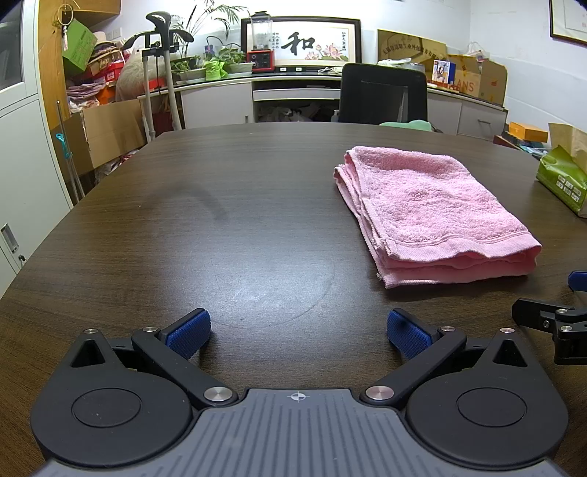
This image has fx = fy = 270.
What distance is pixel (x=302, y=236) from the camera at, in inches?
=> About 8.9 inches.
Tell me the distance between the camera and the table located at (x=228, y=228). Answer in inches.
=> About 9.2 inches.
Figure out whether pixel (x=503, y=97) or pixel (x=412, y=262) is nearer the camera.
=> Pixel (x=412, y=262).
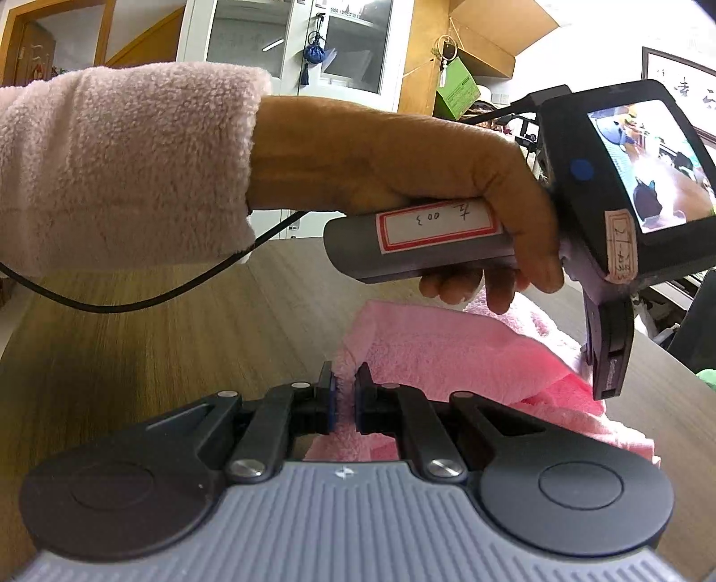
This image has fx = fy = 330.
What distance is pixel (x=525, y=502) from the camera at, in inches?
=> About 1.7 inches.
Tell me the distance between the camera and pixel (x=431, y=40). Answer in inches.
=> About 56.8 inches.
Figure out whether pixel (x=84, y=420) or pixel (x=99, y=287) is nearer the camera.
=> Pixel (x=84, y=420).
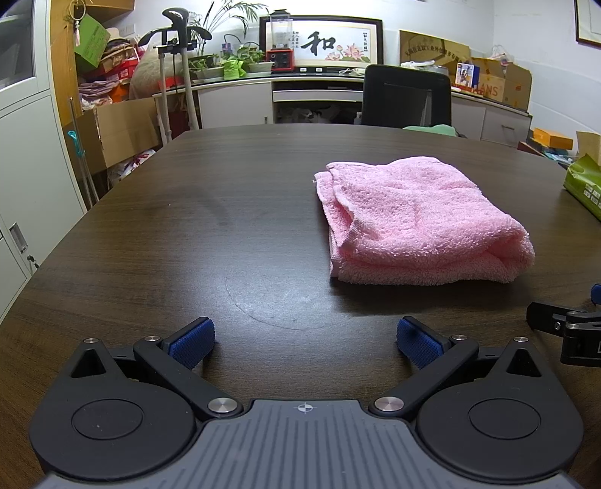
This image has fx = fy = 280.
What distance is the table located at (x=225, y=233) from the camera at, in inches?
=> About 9.3 inches.
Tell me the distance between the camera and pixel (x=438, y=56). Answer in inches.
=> About 61.4 inches.
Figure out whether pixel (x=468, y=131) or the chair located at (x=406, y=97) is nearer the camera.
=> The chair located at (x=406, y=97).
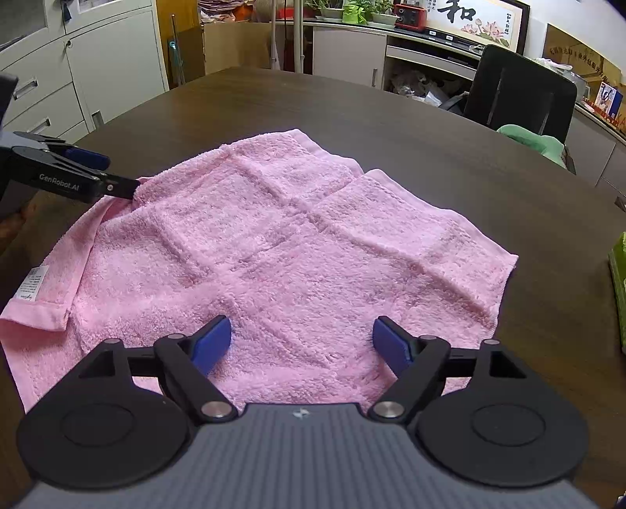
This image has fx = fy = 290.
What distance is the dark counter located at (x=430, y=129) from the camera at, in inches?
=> About 14.1 inches.
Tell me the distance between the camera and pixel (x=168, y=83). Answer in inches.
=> About 44.6 inches.
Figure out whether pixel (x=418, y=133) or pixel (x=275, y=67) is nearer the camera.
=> Pixel (x=418, y=133).
